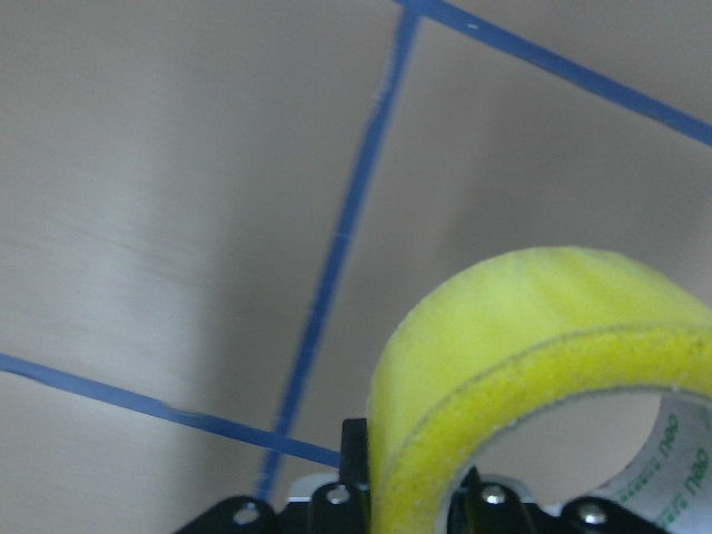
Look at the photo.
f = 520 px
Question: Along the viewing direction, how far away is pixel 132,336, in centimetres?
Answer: 31 cm

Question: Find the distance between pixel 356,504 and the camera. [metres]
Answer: 0.11 m

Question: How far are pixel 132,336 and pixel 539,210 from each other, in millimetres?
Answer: 246 mm

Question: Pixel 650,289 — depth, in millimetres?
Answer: 128 mm

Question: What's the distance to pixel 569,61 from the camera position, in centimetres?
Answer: 27 cm

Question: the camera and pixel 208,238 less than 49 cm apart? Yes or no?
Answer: yes

